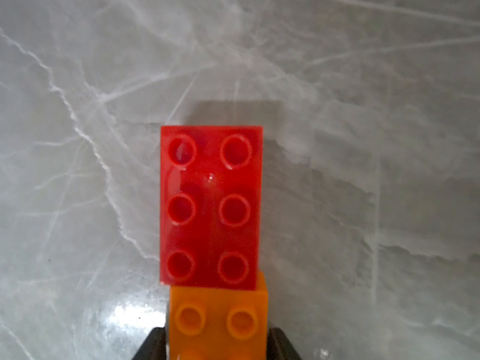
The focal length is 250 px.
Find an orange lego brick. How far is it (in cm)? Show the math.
Position in the image: (216, 319)
Edge pixels: (169, 346), (265, 346)
Size in the image = 265 - 169 = 96 px
Real size ~ 3.1 cm
Depth = focal length * real size / size in the image = 250 * 3.1 / 96 = 8.1 cm
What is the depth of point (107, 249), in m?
0.102
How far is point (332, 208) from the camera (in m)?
0.092
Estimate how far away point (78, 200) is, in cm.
10.1
